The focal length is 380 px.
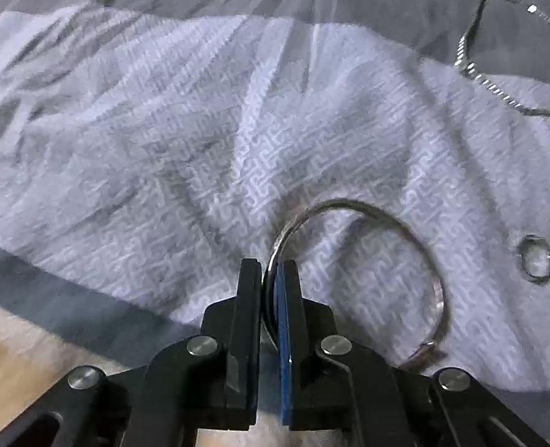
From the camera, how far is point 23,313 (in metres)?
0.123

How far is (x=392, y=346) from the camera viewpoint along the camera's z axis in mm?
121

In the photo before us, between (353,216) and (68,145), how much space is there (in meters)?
0.133

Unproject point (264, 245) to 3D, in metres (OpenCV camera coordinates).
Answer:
(-0.004, 0.008, 0.139)

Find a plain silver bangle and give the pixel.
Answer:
(389,221)

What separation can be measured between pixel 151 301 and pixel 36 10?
10.68 inches

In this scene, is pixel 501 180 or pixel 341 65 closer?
pixel 501 180

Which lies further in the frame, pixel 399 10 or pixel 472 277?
pixel 399 10

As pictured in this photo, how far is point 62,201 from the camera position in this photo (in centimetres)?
14.5

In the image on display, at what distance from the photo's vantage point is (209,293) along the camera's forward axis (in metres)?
0.130

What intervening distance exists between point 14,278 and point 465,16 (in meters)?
0.314

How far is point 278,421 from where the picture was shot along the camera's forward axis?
11.0cm

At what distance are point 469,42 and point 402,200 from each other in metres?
0.142

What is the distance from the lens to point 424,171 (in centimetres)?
15.4

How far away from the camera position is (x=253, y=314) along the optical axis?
0.309 feet

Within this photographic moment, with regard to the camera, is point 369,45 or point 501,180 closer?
point 501,180

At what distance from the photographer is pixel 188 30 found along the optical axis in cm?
20.5

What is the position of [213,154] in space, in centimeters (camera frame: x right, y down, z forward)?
(-2.6, -2.9, 15.9)
